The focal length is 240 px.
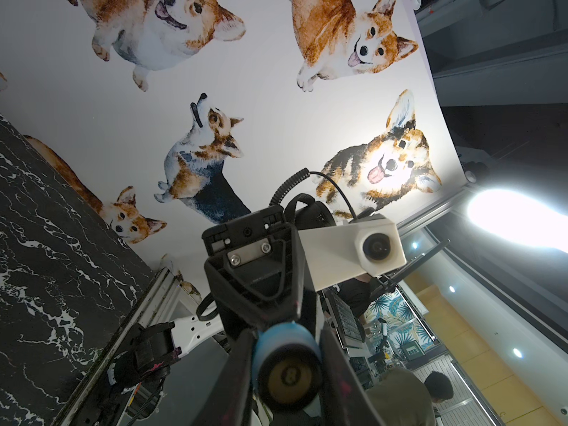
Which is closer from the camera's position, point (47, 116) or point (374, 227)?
point (374, 227)

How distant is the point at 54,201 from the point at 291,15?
67.1 centimetres

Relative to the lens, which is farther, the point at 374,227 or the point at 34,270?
the point at 34,270

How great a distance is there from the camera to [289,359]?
0.078m

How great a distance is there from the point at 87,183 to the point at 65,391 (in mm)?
464

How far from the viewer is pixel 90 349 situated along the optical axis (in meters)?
0.472

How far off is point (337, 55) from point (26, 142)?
0.753m

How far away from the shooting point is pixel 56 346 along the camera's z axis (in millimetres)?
429

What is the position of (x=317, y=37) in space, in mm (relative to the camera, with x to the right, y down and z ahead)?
(80, -391, 555)

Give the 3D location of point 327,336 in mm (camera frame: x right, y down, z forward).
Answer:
(15, 41, 85)

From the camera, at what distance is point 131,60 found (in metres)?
0.563

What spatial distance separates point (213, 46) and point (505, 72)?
206.6 centimetres

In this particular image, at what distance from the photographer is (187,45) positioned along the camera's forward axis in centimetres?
55.6

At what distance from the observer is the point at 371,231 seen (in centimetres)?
17.8

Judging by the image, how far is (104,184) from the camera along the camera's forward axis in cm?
66.2

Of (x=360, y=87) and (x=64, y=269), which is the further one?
(x=360, y=87)

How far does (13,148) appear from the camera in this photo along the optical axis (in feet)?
1.733

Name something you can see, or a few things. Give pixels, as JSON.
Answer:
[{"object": "dark ring", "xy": [288, 373]}]
